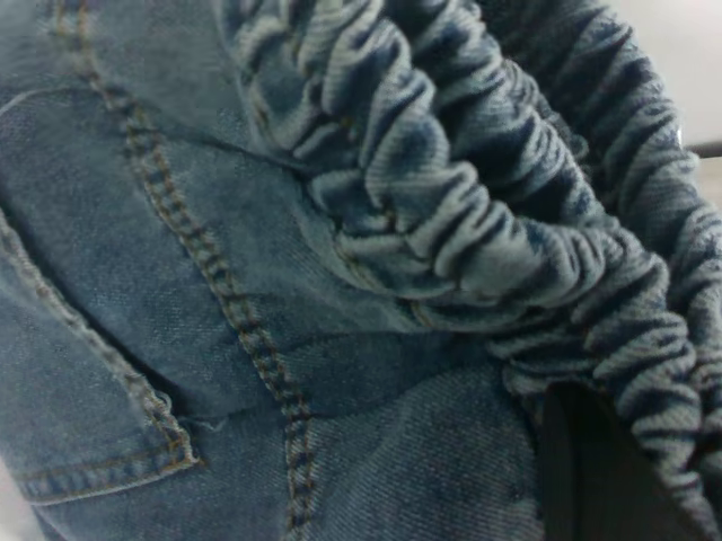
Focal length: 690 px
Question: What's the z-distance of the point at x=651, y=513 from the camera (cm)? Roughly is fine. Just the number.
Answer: 9

